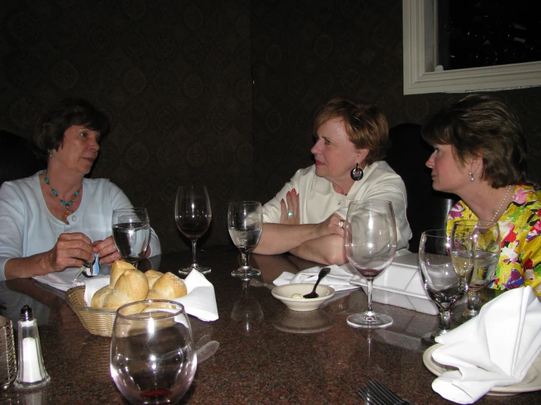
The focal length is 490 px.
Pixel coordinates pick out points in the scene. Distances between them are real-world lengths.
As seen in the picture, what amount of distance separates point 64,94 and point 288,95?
1.56 metres

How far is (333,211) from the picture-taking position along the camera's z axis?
7.54 ft

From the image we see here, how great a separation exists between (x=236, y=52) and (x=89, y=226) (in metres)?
2.10

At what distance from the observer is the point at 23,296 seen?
4.01ft

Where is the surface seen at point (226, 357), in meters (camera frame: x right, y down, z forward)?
(-0.07, 0.26, 0.83)

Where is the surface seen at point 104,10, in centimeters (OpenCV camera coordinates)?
(-102, -118, 300)

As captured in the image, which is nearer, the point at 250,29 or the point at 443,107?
the point at 443,107

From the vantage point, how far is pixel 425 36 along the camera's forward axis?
2768 mm

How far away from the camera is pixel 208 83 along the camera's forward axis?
3594mm

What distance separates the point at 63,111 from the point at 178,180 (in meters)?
1.31

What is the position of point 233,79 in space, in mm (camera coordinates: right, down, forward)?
(-288, -951, 3756)

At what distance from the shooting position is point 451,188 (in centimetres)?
196

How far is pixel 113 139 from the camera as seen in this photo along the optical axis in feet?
10.3

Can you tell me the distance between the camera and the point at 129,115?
10.5 ft

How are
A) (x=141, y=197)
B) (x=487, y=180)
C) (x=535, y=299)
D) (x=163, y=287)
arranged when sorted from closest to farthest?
(x=535, y=299), (x=163, y=287), (x=487, y=180), (x=141, y=197)

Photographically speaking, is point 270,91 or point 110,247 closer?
point 110,247

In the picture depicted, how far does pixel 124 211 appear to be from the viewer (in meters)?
1.20

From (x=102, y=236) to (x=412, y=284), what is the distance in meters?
1.52

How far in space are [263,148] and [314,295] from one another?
2833 millimetres

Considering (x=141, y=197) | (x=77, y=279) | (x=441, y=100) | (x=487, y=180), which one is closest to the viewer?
(x=77, y=279)

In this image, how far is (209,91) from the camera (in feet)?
11.8

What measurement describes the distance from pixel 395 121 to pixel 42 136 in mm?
1962
